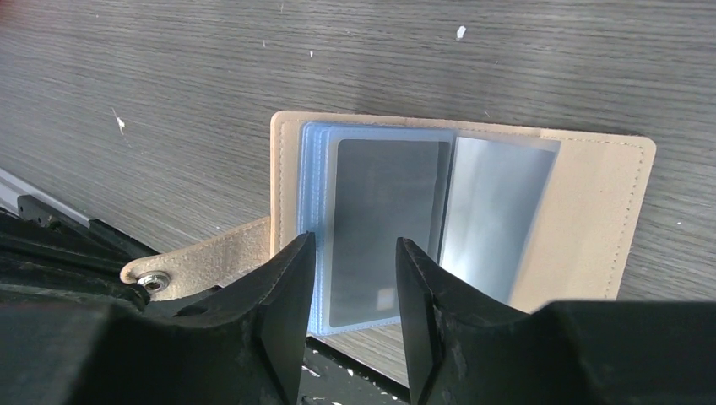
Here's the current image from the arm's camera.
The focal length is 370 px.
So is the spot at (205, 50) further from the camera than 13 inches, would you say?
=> nope
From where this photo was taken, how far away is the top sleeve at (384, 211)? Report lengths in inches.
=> I'd estimate 6.3 inches.
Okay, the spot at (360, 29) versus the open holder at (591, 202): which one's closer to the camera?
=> It's the open holder at (591, 202).
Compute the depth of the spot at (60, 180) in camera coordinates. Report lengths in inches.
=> 14.5 inches, roughly.
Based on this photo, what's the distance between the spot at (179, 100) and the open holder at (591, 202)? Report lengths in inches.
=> 10.1 inches or so.
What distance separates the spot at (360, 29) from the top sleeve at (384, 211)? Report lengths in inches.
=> 3.7 inches or so.
